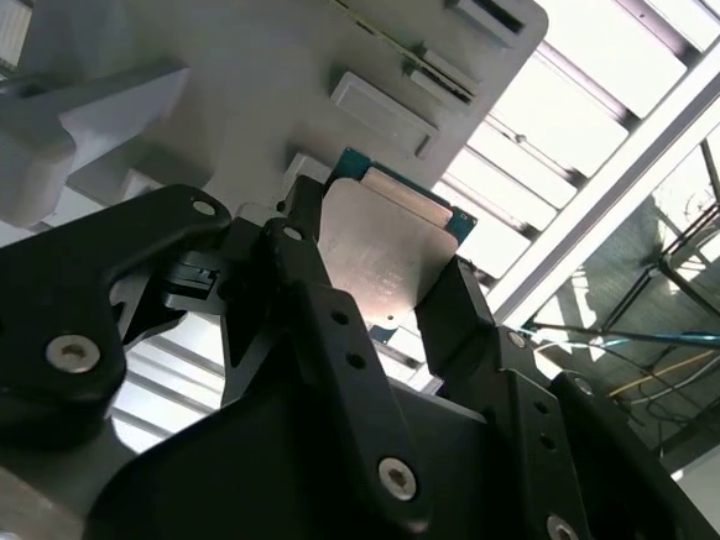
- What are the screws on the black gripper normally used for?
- Fastening parts together.
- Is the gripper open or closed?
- The gripper is partly closed, with its fingers holding an object.
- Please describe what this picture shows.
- A black robotic gripper holds a flat, silver-topped component with a green edge, with a grey panel and a white slatted surface behind it.
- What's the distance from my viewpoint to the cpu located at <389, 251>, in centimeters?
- 14.5 centimetres.
